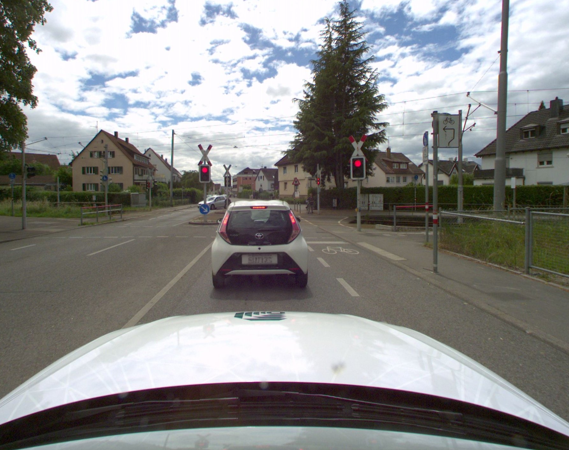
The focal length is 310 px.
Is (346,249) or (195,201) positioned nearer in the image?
(346,249)

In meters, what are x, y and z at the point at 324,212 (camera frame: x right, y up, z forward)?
(3.27, 1.14, 26.82)

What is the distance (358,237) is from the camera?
1169 centimetres

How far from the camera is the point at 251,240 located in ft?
16.7

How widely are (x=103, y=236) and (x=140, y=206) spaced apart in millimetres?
22792

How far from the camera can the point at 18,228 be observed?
13.7m

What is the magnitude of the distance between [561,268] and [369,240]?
5.00 metres

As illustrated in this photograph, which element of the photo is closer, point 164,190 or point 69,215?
point 69,215

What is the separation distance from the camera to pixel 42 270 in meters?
6.27

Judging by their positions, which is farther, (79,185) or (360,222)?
(79,185)

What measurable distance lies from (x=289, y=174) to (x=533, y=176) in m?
32.1

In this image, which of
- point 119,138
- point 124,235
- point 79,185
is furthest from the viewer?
point 119,138

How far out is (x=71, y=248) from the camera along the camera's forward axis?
8.94 m

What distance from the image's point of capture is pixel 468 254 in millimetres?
7826

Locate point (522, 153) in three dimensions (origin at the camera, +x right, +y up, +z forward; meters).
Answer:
(25.04, 7.61, 34.83)

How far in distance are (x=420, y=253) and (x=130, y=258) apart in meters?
7.39

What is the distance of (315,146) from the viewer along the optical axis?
25.2 m

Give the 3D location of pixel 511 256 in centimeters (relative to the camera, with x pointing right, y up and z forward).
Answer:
(476, -63, 715)

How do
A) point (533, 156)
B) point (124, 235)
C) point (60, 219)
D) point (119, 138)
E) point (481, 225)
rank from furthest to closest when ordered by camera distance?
point (119, 138) > point (533, 156) > point (60, 219) > point (124, 235) > point (481, 225)

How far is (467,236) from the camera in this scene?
8624 millimetres

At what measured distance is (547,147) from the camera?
32.5m

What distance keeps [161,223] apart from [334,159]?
16970 millimetres

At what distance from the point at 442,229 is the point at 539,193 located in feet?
66.4
